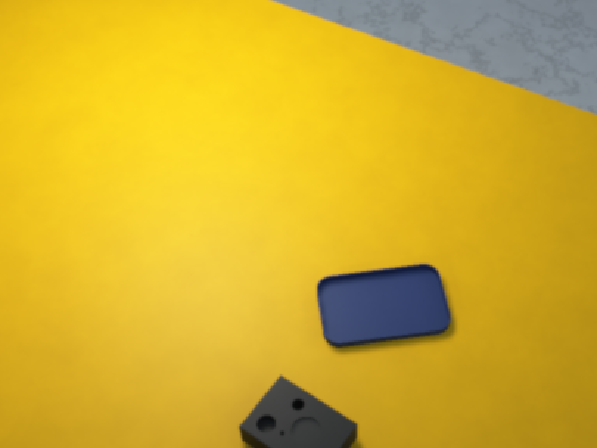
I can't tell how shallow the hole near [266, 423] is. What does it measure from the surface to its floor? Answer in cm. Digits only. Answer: 1.3
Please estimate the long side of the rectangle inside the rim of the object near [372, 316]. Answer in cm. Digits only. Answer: 18.3
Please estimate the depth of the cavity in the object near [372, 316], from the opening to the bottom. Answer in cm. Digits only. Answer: 1.1
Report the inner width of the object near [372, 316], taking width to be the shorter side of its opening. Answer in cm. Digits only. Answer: 11.3
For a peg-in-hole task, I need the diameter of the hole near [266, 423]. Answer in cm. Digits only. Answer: 2.5
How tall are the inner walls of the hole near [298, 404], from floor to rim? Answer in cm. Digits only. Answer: 2.7
